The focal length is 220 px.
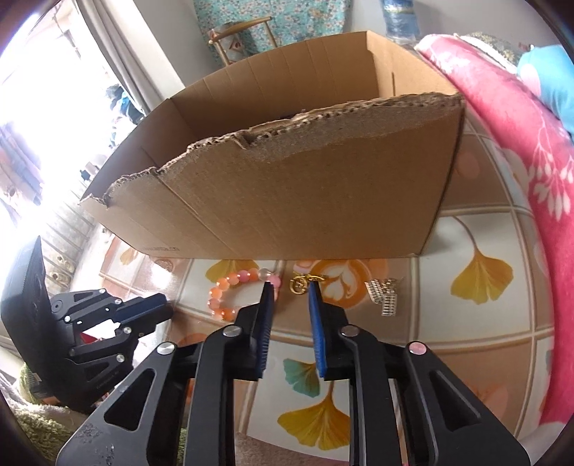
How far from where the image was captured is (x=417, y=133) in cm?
6.0

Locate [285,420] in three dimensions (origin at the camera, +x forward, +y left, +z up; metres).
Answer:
(0.102, 0.005, -0.114)

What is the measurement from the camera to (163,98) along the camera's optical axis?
4.068 ft

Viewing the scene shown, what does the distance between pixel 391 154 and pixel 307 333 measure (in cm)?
11.3

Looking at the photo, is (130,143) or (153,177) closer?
(153,177)

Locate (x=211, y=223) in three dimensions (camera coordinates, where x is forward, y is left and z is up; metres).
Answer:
(0.131, 0.051, 0.008)

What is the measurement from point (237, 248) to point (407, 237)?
115 millimetres

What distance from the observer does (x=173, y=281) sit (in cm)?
19.1

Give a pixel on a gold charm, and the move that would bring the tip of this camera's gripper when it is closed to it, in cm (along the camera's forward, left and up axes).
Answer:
(300, 285), offset (2.2, -0.4, 0.3)

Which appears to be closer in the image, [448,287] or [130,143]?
[448,287]

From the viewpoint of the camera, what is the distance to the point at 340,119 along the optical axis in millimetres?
62

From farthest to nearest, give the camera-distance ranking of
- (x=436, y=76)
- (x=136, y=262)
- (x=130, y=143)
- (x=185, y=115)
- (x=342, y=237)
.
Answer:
(x=185, y=115)
(x=136, y=262)
(x=130, y=143)
(x=342, y=237)
(x=436, y=76)

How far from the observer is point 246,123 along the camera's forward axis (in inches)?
11.24

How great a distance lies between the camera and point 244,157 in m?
0.082

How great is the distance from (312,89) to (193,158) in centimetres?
21.9

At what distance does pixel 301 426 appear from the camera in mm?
97

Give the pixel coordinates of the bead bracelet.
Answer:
(235, 294)

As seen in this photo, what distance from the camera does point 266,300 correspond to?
0.337ft
